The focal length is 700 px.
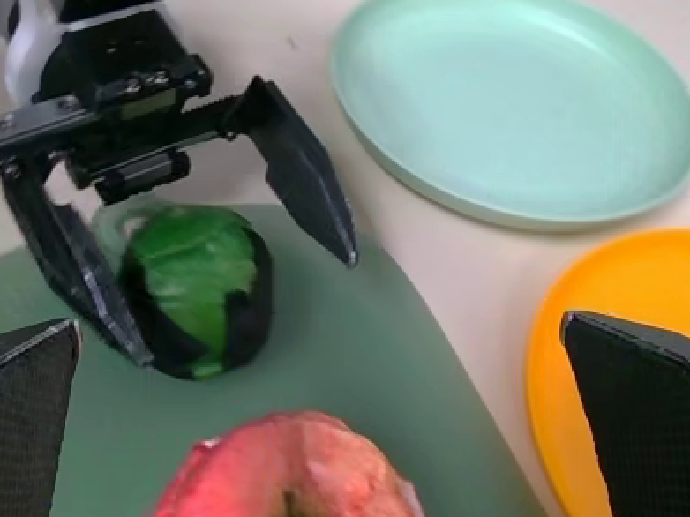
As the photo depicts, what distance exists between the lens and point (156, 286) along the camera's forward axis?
21.7cm

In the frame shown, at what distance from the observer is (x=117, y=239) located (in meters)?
0.230

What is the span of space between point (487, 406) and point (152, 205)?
144 millimetres

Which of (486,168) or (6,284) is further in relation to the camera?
(486,168)

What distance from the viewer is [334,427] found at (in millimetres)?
202

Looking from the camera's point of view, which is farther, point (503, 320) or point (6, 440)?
point (503, 320)

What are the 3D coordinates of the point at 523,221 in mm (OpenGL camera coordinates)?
(79, 16, -325)

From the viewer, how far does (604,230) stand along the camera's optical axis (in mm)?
343

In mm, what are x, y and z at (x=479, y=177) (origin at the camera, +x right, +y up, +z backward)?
(63, 38, -342)

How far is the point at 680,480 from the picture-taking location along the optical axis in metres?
0.078

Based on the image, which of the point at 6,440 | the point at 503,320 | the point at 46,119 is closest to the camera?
the point at 6,440

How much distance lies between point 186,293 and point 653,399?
16.1 cm

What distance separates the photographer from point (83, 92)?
0.683ft

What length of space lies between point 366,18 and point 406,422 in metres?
0.244

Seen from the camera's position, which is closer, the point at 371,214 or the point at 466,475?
the point at 466,475

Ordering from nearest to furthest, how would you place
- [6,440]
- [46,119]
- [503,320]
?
[6,440] → [46,119] → [503,320]

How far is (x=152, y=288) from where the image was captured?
0.712 feet

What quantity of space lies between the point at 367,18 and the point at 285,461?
11.26 inches

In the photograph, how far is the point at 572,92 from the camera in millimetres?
399

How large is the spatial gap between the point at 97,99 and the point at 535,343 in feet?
0.608

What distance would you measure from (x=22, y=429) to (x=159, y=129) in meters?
0.179

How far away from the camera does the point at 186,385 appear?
0.787 ft

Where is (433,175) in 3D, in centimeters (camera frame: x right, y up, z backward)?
(4.1, 3.9, -33.7)
